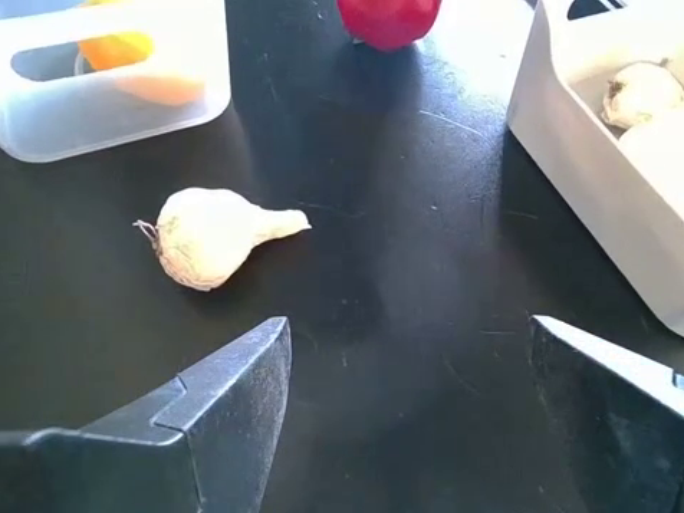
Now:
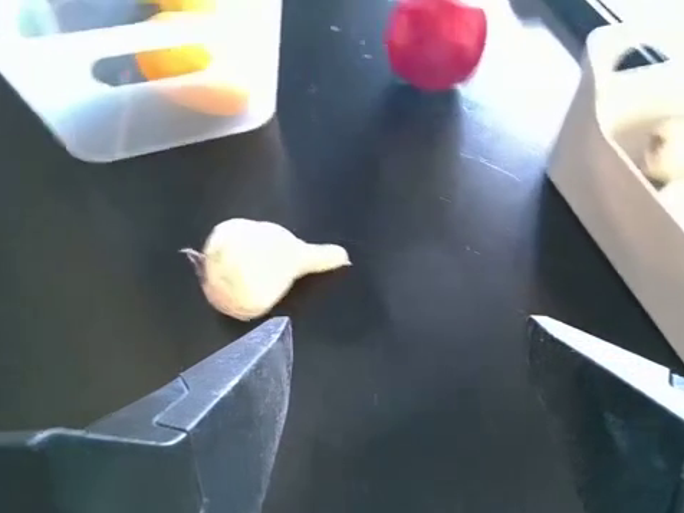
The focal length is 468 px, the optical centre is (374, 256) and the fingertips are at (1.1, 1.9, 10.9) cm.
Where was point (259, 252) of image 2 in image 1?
[216, 221]
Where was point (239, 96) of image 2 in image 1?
[193, 86]
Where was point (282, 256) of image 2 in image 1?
[240, 224]
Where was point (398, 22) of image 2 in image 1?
out of view
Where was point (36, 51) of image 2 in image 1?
out of view
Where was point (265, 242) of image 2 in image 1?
[219, 210]
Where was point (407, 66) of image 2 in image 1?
[361, 25]
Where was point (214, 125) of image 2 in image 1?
[170, 117]
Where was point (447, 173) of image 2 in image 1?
[406, 132]
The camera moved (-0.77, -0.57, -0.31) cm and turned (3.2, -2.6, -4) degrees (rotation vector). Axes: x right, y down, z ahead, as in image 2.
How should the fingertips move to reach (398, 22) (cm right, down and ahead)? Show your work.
Match in image 1: out of view, so can't triangulate
Estimated depth: about 29.9 cm
Right of the camera: about 1.6 cm
Down from the camera: about -15.1 cm
Offset = (right, down, depth) - fingertips = (1.6, -15.1, 29.9) - (1.1, 1.9, 10.9) = (0.5, -17.0, 19.0) cm
If I closed now, would that point be between the fingertips? no
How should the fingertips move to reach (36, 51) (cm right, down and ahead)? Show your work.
Match in image 1: out of view, so can't triangulate
Estimated depth: about 20.2 cm
Right of the camera: about -14.8 cm
Down from the camera: about -9.0 cm
Offset = (right, down, depth) - fingertips = (-14.8, -9.0, 20.2) - (1.1, 1.9, 10.9) = (-15.9, -10.9, 9.3) cm
If I closed now, would that point be between the fingertips? no
